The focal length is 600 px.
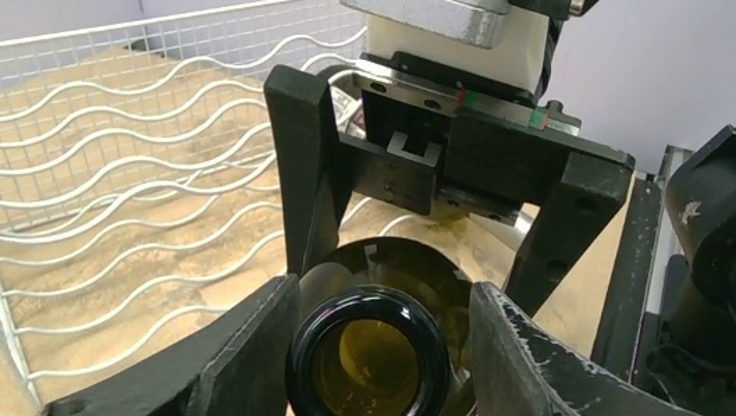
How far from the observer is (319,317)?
113 mm

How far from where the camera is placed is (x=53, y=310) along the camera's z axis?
17.02 inches

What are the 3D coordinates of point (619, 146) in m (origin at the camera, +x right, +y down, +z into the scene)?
(0.281, -0.068, 0.646)

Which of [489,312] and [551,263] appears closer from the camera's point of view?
[489,312]

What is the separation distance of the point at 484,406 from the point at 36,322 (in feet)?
1.301

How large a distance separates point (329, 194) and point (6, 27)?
0.670m

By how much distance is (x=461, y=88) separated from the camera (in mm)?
201

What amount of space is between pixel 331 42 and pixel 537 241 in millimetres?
590

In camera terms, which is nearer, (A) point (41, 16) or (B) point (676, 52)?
(B) point (676, 52)

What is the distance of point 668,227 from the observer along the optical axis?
51.3cm

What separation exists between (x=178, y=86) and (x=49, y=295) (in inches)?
14.62

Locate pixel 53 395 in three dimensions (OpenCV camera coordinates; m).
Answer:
(-0.187, 0.112, 0.374)

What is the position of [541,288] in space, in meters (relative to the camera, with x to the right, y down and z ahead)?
(0.064, 0.030, 0.218)

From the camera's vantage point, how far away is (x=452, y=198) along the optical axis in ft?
0.853

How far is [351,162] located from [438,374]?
0.148 meters

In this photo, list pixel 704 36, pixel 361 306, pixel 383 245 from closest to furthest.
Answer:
pixel 361 306
pixel 383 245
pixel 704 36

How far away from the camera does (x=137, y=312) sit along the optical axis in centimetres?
43.1

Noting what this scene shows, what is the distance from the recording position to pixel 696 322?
355mm

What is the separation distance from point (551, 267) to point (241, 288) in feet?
0.945

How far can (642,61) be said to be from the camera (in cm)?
58.4

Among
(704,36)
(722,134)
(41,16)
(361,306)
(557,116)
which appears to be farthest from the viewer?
(41,16)

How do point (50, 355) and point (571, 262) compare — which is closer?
point (571, 262)

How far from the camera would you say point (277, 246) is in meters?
0.490
